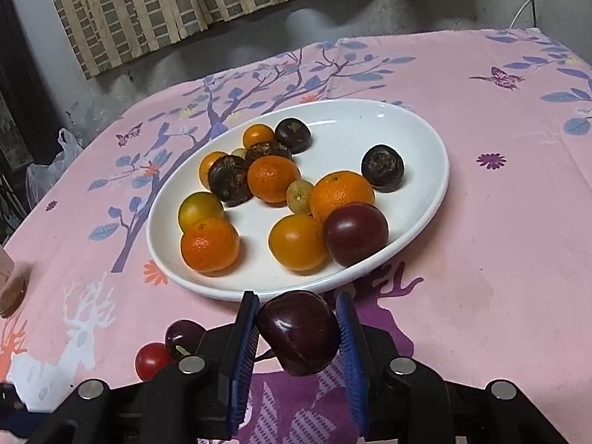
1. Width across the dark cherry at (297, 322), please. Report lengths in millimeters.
24 mm.
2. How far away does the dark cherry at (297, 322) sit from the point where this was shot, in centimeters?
10.4 cm.
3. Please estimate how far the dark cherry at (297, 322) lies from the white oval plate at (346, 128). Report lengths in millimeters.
272 mm.
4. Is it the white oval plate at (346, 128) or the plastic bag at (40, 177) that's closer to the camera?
The white oval plate.
